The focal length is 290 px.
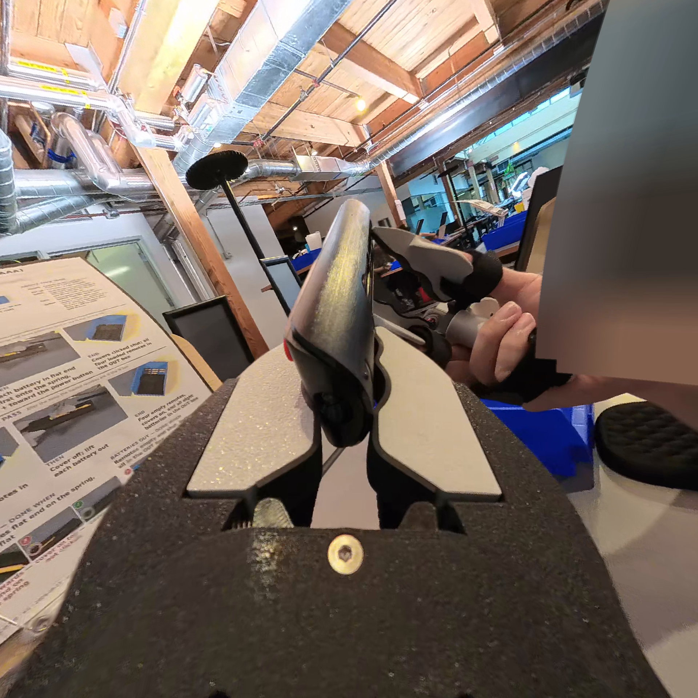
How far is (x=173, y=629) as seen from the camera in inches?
1.61

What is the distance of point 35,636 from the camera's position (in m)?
0.250

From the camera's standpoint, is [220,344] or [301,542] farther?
[220,344]

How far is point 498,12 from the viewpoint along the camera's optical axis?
4.058 metres

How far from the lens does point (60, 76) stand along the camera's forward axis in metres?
2.089

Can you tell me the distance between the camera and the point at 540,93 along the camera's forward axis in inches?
191.61

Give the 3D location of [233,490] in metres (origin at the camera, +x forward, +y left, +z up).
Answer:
(0.062, 0.025, -0.030)

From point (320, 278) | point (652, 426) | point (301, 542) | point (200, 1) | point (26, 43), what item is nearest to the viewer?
point (301, 542)

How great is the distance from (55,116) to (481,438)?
12.645 feet

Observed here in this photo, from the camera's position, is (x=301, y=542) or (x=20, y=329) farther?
(x=20, y=329)

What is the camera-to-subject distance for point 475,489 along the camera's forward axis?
0.064m

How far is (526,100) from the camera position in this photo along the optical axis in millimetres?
4962

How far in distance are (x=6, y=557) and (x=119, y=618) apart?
1.284ft

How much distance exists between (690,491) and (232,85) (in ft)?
10.842

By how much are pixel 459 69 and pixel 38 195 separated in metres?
5.835

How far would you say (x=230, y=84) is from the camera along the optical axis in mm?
2349

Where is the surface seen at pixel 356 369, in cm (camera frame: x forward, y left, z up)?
(7.6, -0.2, -0.5)

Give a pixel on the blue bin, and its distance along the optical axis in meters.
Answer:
[536,442], 0.332 meters
